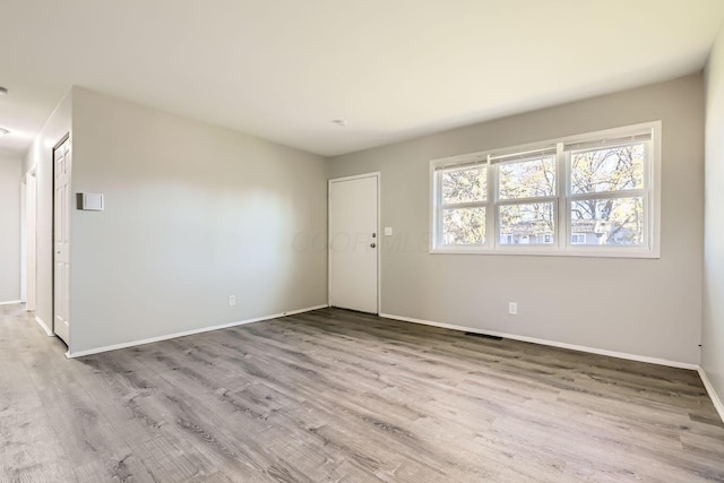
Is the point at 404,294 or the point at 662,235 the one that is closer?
the point at 662,235

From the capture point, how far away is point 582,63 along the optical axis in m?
2.55

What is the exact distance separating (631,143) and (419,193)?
2.17 meters

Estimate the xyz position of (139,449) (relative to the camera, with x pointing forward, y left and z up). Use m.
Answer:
(1.70, 1.12, -1.04)

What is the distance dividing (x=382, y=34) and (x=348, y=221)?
3.15 meters

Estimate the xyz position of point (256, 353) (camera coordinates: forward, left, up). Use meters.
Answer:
(3.17, 0.99, -1.05)

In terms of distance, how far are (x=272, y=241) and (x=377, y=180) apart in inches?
66.8

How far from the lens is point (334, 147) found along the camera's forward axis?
489cm

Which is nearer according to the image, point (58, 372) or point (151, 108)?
point (58, 372)

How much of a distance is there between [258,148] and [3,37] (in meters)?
2.42

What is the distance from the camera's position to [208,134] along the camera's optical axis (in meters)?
3.90

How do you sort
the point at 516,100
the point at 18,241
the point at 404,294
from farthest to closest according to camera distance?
the point at 18,241 → the point at 404,294 → the point at 516,100

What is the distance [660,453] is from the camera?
169 cm

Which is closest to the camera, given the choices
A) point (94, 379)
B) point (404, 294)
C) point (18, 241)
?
point (94, 379)

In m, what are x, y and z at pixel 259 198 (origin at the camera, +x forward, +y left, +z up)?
(4.45, 1.35, 0.57)

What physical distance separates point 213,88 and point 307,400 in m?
2.70

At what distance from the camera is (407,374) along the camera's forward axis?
2.68 metres

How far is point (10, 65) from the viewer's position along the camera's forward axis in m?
2.59

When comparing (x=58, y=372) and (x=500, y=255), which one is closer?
(x=58, y=372)

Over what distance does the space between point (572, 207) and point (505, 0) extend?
214 centimetres

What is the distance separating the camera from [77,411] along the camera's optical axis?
2082 millimetres

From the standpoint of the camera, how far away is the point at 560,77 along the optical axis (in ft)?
9.07

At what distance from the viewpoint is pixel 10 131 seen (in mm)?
4152
